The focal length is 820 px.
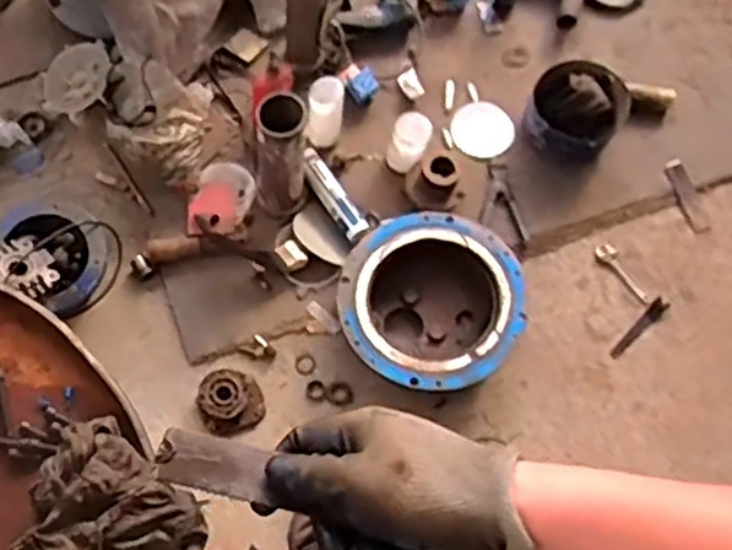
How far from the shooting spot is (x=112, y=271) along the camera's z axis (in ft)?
5.704

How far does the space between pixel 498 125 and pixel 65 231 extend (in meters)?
1.035

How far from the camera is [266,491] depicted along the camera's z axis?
47.7cm

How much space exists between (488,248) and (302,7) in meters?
0.685

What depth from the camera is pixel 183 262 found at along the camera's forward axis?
177.0cm

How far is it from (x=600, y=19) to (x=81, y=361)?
1.930 metres

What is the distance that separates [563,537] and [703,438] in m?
1.473

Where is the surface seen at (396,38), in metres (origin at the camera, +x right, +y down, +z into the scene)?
(0.058, -0.570, 2.188)

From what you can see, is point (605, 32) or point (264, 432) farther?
point (605, 32)

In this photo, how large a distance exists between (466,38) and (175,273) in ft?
3.243

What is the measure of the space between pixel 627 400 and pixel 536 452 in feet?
0.733

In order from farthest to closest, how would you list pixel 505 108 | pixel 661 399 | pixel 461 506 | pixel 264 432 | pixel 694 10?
1. pixel 694 10
2. pixel 505 108
3. pixel 661 399
4. pixel 264 432
5. pixel 461 506

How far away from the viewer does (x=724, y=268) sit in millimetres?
2017

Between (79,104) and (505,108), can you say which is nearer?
(79,104)

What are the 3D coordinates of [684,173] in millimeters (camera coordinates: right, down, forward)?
(723, -217, 2126)

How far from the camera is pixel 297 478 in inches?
18.05

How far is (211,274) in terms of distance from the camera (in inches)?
70.05

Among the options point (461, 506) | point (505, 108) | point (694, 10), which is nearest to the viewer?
point (461, 506)

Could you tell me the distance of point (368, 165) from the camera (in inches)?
77.79

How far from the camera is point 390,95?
2.061 metres

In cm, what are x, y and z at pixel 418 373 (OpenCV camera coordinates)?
(9.6, 19.6, 161.7)

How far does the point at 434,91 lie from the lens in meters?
2.110

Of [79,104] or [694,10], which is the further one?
[694,10]
